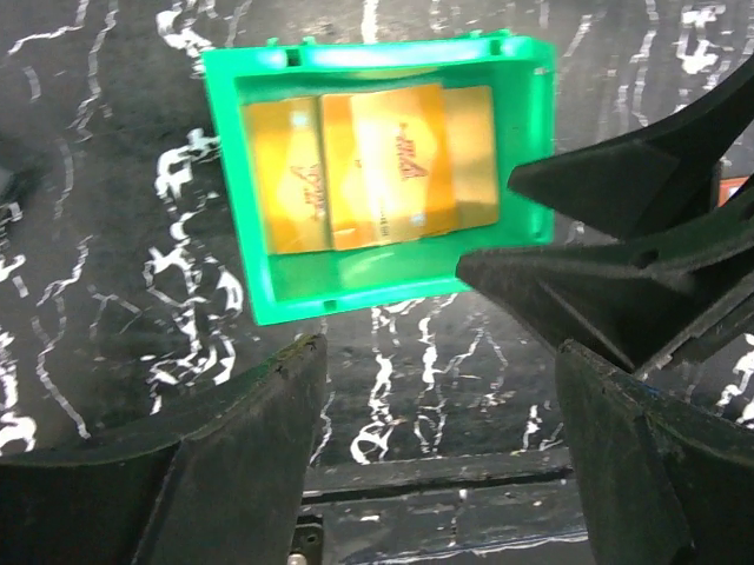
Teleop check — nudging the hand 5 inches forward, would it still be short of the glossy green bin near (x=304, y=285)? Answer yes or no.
no
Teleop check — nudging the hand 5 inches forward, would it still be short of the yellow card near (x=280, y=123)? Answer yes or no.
yes
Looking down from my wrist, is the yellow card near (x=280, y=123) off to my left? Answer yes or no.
yes
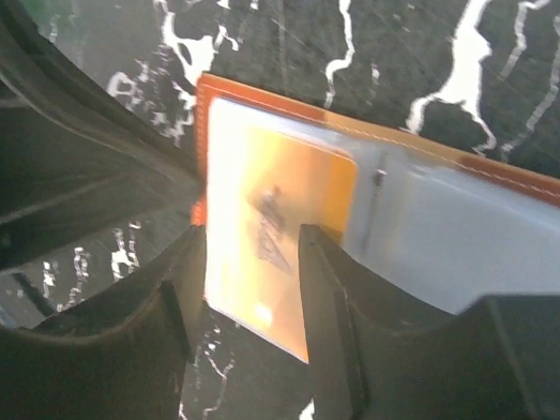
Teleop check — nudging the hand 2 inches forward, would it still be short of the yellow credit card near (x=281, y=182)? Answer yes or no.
no
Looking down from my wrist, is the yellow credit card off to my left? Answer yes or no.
no
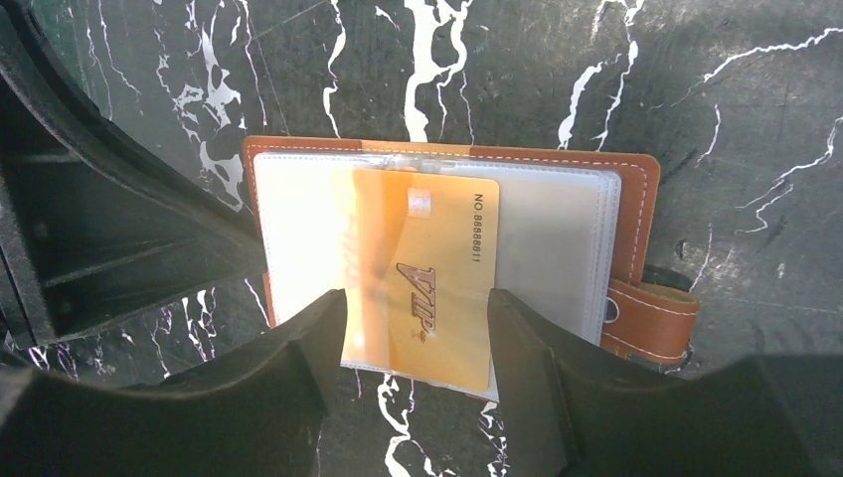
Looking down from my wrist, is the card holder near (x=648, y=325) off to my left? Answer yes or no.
no
